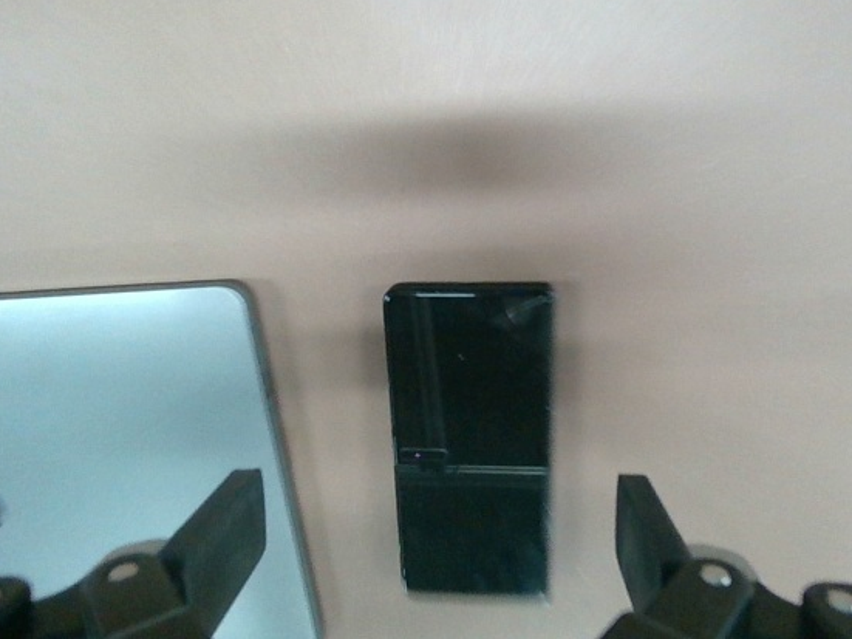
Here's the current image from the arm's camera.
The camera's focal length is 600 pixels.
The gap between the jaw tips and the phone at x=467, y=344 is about 0.098 m.
